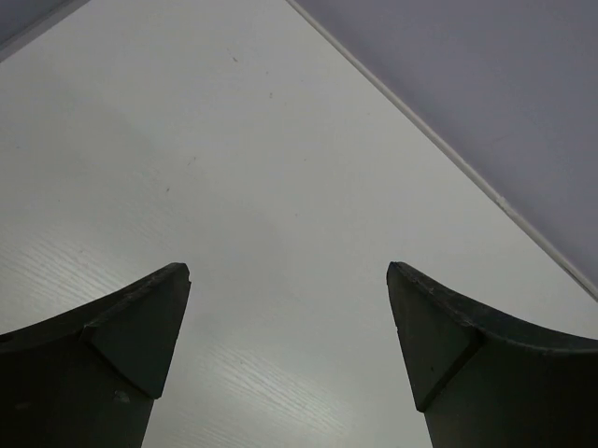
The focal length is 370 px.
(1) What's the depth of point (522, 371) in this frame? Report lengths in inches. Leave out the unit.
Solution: 2.4
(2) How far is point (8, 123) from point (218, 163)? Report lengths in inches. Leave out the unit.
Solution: 6.6
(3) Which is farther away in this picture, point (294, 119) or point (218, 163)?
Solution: point (294, 119)
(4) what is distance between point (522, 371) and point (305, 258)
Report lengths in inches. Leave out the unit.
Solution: 12.8
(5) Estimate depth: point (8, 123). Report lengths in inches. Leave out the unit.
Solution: 11.1
